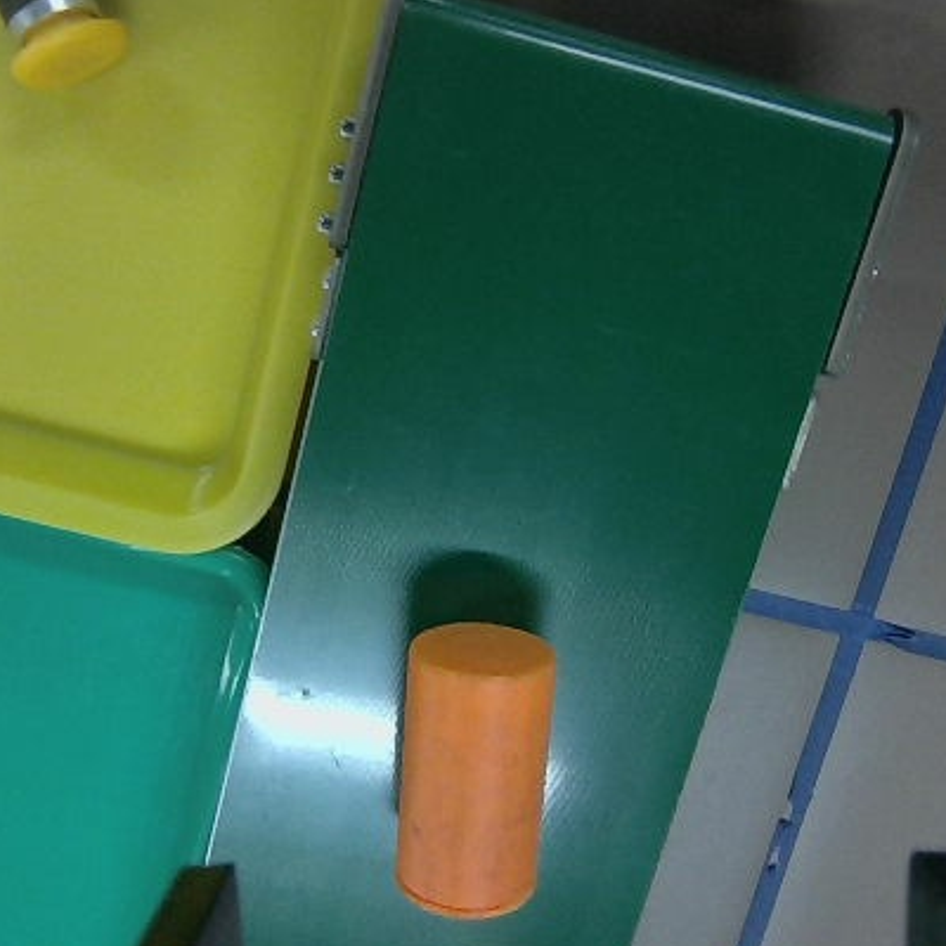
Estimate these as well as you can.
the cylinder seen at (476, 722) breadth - 1.8in
